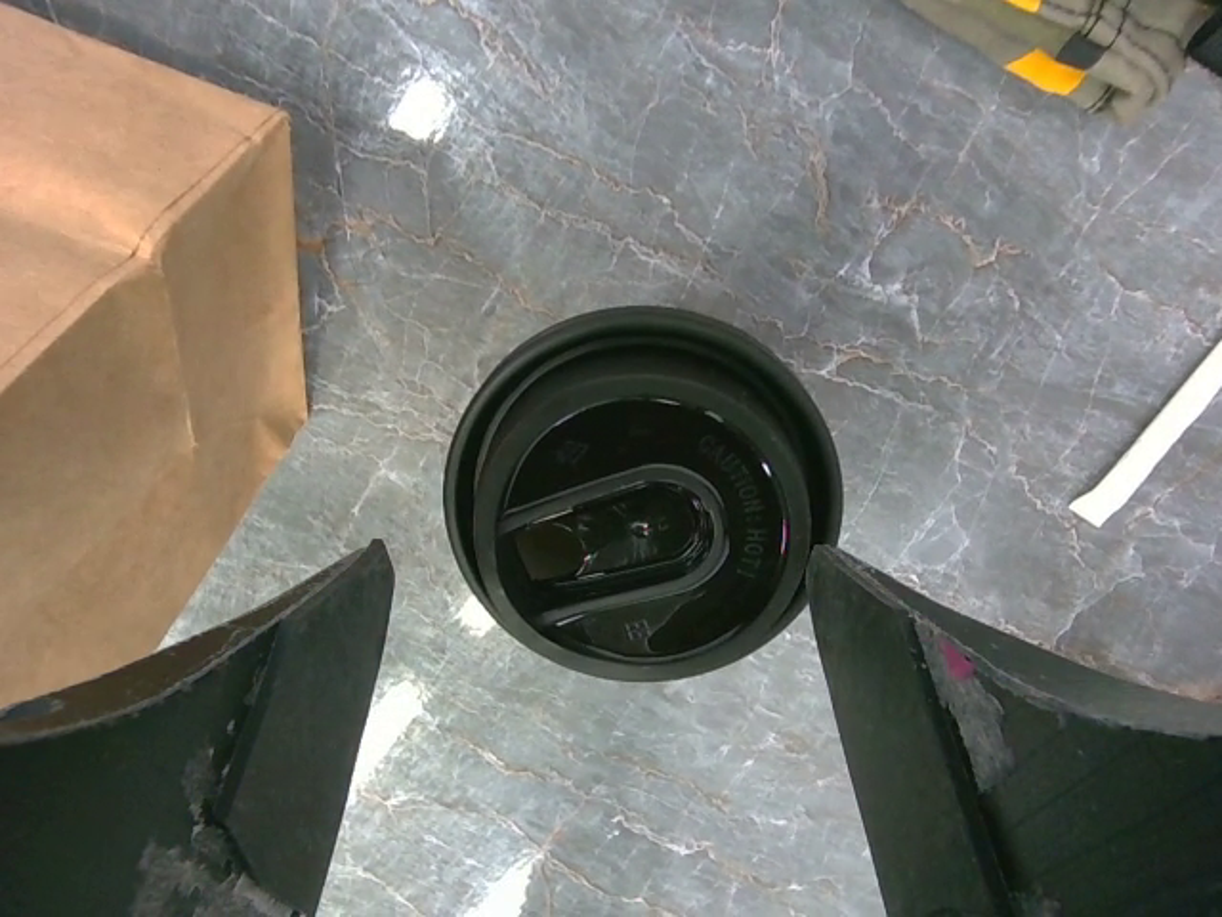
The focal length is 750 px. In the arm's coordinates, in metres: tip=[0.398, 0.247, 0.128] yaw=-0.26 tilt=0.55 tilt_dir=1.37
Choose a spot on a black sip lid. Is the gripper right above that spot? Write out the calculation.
Black sip lid: at (640, 488)
Going straight down, the gripper lands at: (600, 540)
Offset right in the picture ≈ 0.008 m
Offset up in the picture ≈ 0.012 m
Picture right, in the arm's axes = (cos(yaw), sin(yaw)) = (cos(-0.26), sin(-0.26)) = (0.966, -0.257)
Picture up, in the arm's axes = (-sin(yaw), cos(yaw)) = (0.257, 0.966)
Move = offset right × picture right + offset up × picture up = 0.008 × (0.966, -0.257) + 0.012 × (0.257, 0.966) = (0.011, 0.010) m
New position = tip + move = (0.398, 0.247) + (0.011, 0.010) = (0.409, 0.257) m
Length of the move = √(0.011² + 0.010²) = 0.015 m
Lined up (within 0.02 m)? 0.015 < 0.02, so yes
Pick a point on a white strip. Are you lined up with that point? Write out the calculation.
White strip: at (1146, 467)
Going straight down, the gripper lands at: (600, 540)
Offset right in the picture ≈ 0.182 m
Offset up in the picture ≈ -0.016 m (as if seen from straight overhead; perspective puts the point's pixel above the landing spot)
Picture right, in the arm's axes = (cos(yaw), sin(yaw)) = (cos(-0.26), sin(-0.26)) = (0.966, -0.257)
Picture up, in the arm's axes = (-sin(yaw), cos(yaw)) = (0.257, 0.966)
Move = offset right × picture right + offset up × picture up = 0.182 × (0.966, -0.257) + (-0.016) × (0.257, 0.966) = (0.172, -0.062) m
New position = tip + move = (0.398, 0.247) + (0.172, -0.062) = (0.570, 0.185) m
Length of the move = √(0.172² + (-0.062)²) = 0.183 m
Lined up (within 0.02 m)? 0.183 ≥ 0.02, so no
